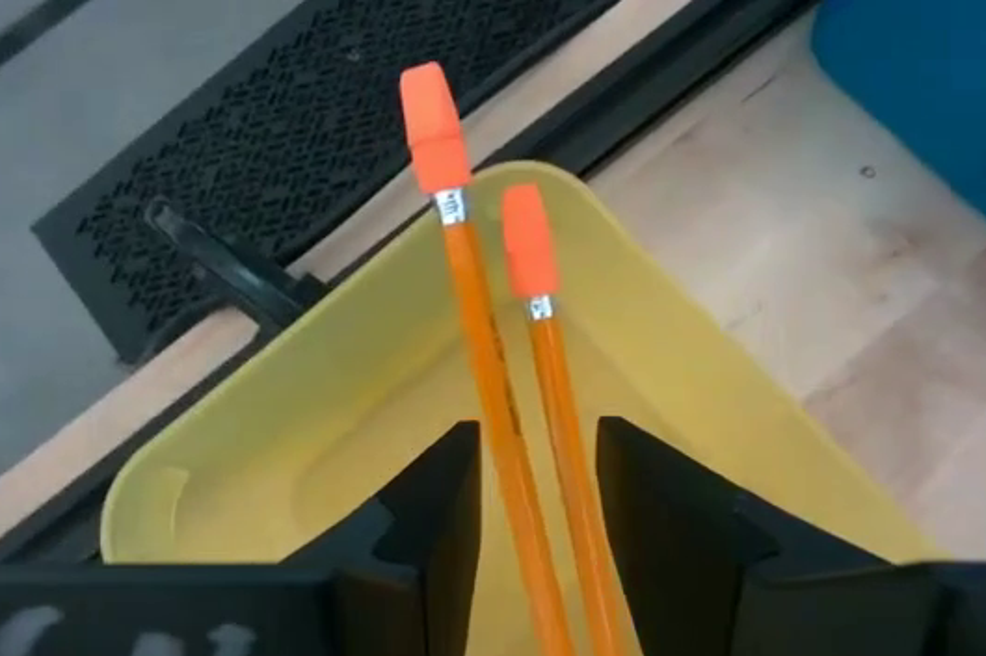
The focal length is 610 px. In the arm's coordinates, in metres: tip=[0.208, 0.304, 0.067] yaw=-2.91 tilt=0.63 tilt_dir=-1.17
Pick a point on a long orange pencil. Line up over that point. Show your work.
Long orange pencil: at (430, 112)
Spot straight below the gripper: (544, 468)
Gap right in the image ≈ -0.018 m
Gap up in the image ≈ 0.062 m
Image right, in the arm's axes = (cos(yaw), sin(yaw)) = (cos(-2.91), sin(-2.91)) = (-0.973, -0.230)
Image up, in the arm's axes = (-sin(yaw), cos(yaw)) = (0.230, -0.973)
Move = gap right × image right + gap up × image up = -0.018 × (-0.973, -0.230) + 0.062 × (0.230, -0.973) = (0.032, -0.056) m
Goal = tip + move = (0.208, 0.304) + (0.032, -0.056) = (0.240, 0.248) m
Distance to move = √(0.032² + (-0.056)²) = 0.064 m
Lined up before moving (within 0.02 m)? 0.064 ≥ 0.02, so no
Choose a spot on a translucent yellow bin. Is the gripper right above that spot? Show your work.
Translucent yellow bin: at (322, 417)
Spot straight below the gripper: (544, 468)
Gap right in the image ≈ -0.062 m
Gap up in the image ≈ 0.015 m
Image right, in the arm's axes = (cos(yaw), sin(yaw)) = (cos(-2.91), sin(-2.91)) = (-0.973, -0.230)
Image up, in the arm's axes = (-sin(yaw), cos(yaw)) = (0.230, -0.973)
Move = gap right × image right + gap up × image up = -0.062 × (-0.973, -0.230) + 0.015 × (0.230, -0.973) = (0.064, 0.000) m
Goal = tip + move = (0.208, 0.304) + (0.064, 0.000) = (0.272, 0.304) m
Distance to move = √(0.064² + 0.000²) = 0.064 m
Lined up (within 0.02 m)? 0.064 ≥ 0.02, so no
